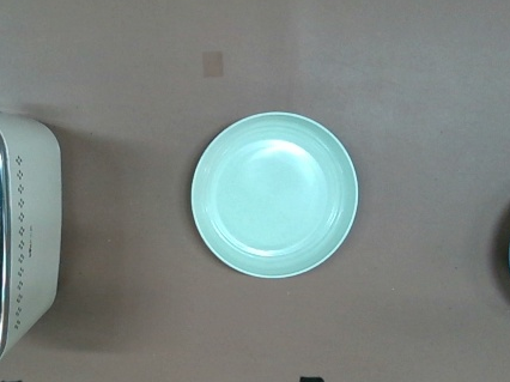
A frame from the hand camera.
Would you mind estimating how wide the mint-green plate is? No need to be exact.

My estimate is 20 centimetres.

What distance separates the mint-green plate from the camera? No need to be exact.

About 57 centimetres from the camera.

